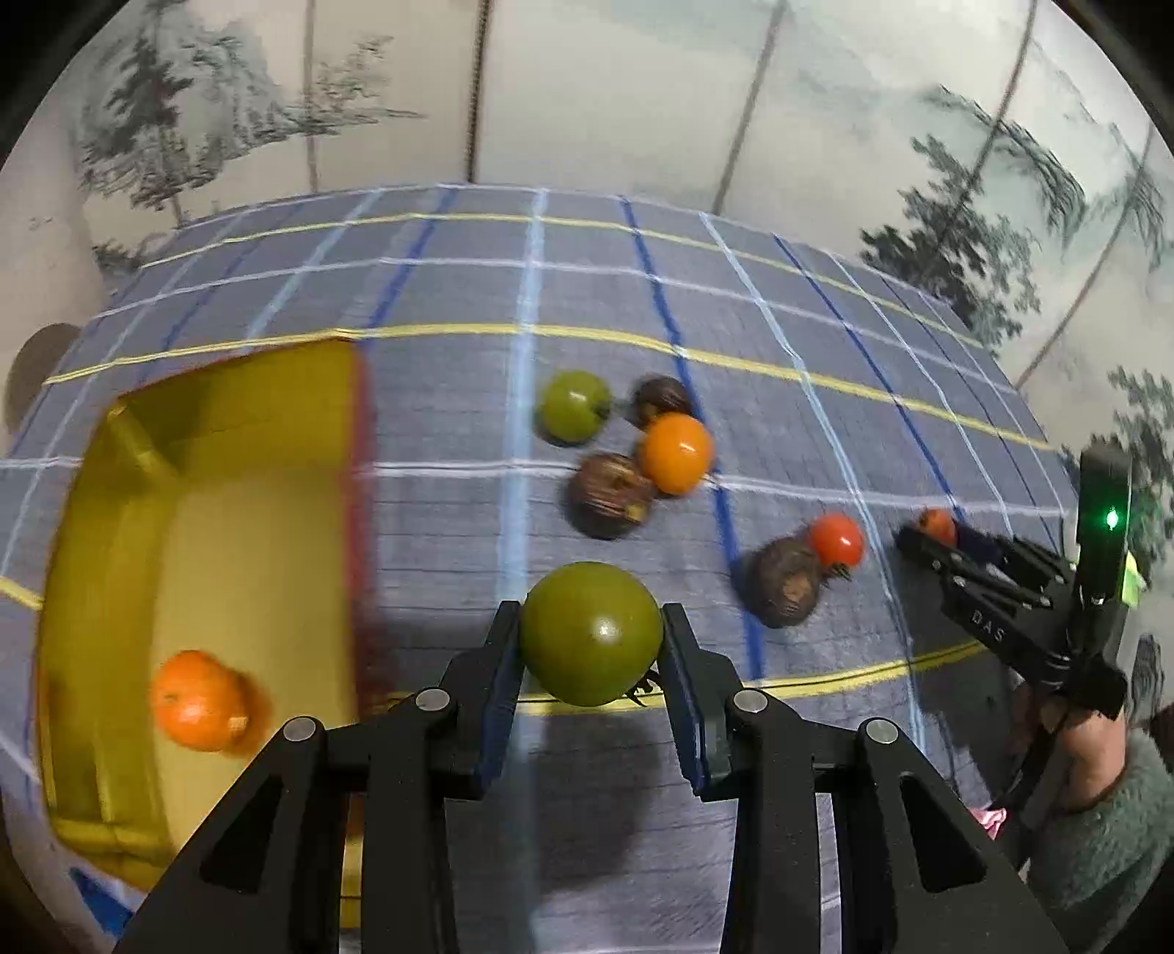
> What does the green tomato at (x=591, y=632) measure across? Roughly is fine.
34 millimetres
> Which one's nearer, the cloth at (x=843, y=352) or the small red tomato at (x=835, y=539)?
the small red tomato
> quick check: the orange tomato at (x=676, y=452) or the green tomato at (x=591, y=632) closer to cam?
the green tomato
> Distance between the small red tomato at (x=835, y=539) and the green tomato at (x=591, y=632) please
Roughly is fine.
153 millimetres
